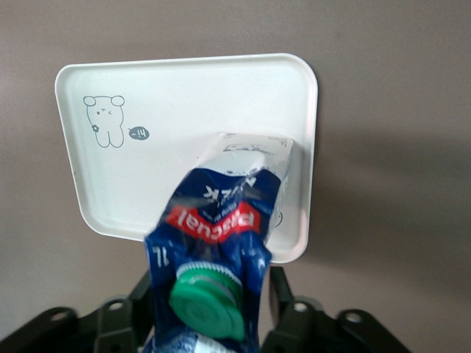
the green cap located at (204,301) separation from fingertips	2 inches
